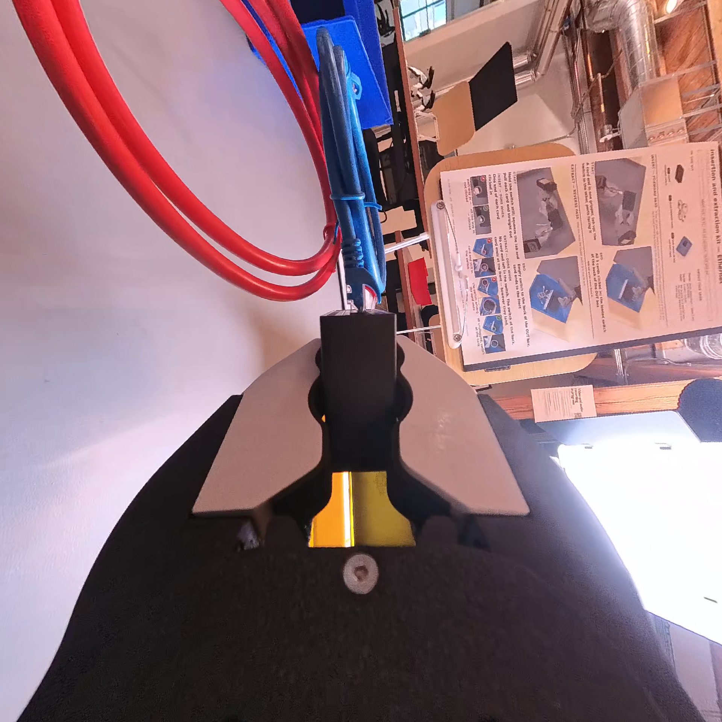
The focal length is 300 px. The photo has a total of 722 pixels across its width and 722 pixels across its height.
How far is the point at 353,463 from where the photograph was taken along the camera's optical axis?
98 millimetres

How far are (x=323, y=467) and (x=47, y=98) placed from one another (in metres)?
0.188

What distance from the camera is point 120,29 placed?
0.161m

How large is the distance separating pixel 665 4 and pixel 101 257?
5197 millimetres

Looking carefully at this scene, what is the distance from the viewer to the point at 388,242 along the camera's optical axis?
2065 millimetres

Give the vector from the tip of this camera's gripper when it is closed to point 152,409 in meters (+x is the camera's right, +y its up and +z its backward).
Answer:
(-0.103, -0.033, -0.006)

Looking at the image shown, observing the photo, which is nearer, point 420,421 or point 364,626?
point 364,626

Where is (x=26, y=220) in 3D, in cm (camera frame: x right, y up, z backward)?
(-12.6, 5.3, -11.4)

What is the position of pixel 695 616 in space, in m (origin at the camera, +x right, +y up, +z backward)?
(0.419, -0.320, -0.379)

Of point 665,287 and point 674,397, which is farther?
point 674,397

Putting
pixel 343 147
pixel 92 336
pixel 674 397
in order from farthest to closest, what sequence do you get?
1. pixel 674 397
2. pixel 92 336
3. pixel 343 147

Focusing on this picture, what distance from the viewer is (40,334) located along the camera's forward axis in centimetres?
11.3

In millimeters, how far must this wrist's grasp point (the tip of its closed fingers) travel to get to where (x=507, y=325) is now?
382

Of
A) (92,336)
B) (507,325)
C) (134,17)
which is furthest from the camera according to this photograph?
(507,325)

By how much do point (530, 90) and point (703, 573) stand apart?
19.227 ft

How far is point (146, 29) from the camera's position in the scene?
0.177 metres

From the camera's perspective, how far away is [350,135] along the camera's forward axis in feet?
0.315

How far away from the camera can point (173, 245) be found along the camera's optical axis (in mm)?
176

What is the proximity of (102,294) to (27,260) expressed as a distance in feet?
0.084

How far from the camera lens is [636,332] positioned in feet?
1.531

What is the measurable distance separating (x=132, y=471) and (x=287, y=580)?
12.9 centimetres

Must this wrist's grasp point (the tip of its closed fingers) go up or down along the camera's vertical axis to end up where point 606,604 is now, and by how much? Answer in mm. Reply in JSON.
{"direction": "down", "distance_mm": 48}

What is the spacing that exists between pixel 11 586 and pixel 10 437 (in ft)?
0.156

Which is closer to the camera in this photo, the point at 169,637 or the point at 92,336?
the point at 169,637

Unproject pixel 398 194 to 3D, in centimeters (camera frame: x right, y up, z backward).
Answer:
(22.1, 98.4, -179.1)

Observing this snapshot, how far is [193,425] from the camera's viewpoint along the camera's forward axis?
17.4 cm

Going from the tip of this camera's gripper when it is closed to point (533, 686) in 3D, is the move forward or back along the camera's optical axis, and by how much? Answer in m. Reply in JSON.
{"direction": "back", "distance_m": 0.105}
